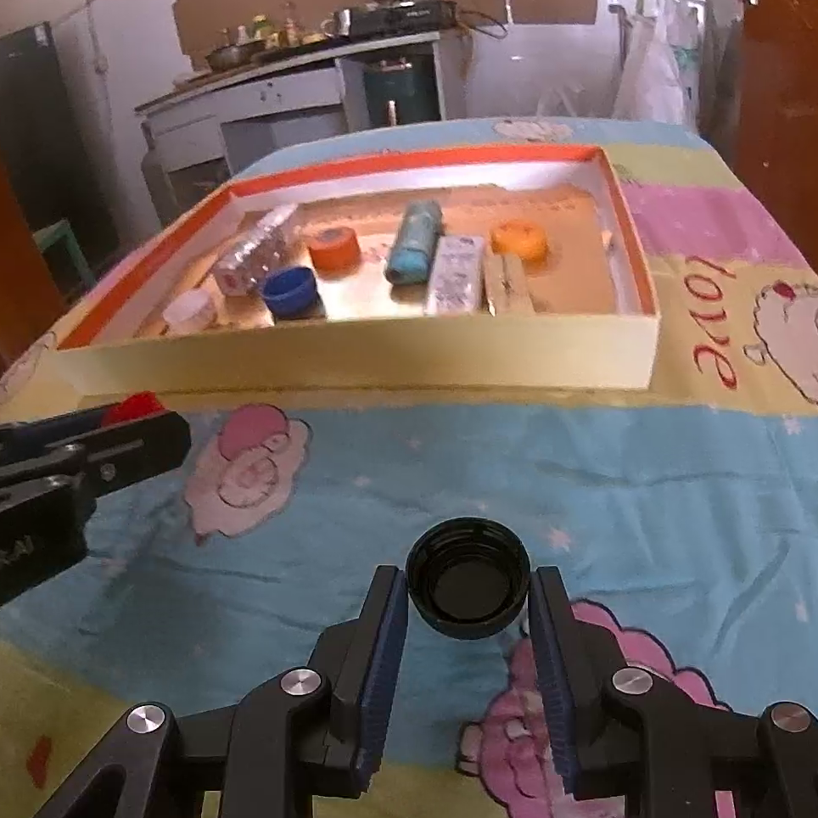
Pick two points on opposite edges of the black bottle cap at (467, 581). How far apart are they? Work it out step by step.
Actual size ~ 3.0 cm
Endpoints: (467, 518), (467, 638)
Apparent size = 638 - 518 = 120 px
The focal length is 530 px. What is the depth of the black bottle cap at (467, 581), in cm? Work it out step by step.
Distance from the camera = focal length * actual size / apparent size = 530 * 3.0 / 120 = 13.2 cm
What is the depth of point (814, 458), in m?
0.163
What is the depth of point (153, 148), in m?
1.580
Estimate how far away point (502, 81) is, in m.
1.656
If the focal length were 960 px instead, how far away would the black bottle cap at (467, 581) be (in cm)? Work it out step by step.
Distance from the camera = focal length * actual size / apparent size = 960 * 3.0 / 120 = 24.0 cm
